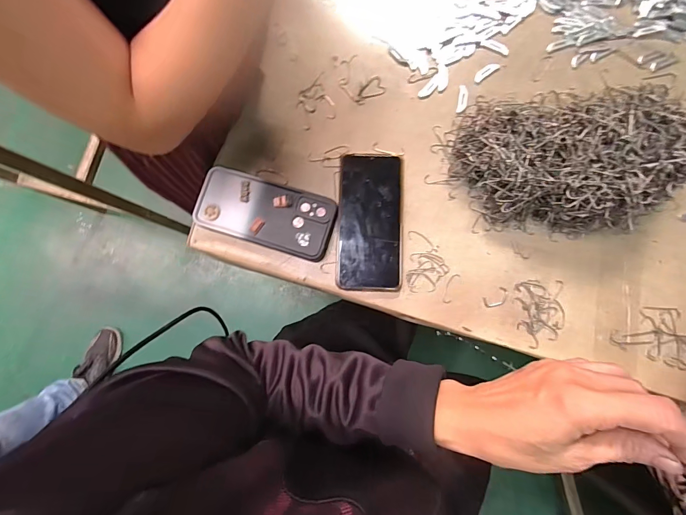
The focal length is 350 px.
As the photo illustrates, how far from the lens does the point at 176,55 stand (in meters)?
0.258

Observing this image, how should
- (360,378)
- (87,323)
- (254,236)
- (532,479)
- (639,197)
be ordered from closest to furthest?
1. (360,378)
2. (639,197)
3. (254,236)
4. (532,479)
5. (87,323)

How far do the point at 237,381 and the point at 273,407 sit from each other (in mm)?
39

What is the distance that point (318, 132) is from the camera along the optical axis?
45.7cm

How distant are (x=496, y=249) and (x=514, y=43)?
0.273 m

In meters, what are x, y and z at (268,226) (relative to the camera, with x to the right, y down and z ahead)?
(-0.092, -0.038, 0.429)

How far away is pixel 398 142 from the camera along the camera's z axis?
1.473 ft

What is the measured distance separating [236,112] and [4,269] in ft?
4.623

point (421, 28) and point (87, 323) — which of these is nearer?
point (421, 28)

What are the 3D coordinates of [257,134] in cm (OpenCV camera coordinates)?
(-11.1, -16.0, 45.6)

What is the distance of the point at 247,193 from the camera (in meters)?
0.437

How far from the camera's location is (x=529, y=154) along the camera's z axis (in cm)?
37.7

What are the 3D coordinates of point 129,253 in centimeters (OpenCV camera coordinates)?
(-77.8, -1.3, 128.0)

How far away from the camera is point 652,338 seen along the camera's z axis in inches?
15.57

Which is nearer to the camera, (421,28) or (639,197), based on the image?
(639,197)

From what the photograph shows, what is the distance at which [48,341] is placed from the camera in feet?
4.038

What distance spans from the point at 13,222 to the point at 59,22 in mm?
1546

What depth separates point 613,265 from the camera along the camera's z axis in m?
0.413

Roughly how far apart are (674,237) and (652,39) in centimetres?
25.3

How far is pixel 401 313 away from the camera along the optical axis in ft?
1.392

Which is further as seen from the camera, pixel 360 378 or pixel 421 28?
pixel 421 28

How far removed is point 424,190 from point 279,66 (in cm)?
25.4

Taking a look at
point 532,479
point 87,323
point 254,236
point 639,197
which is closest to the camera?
point 639,197
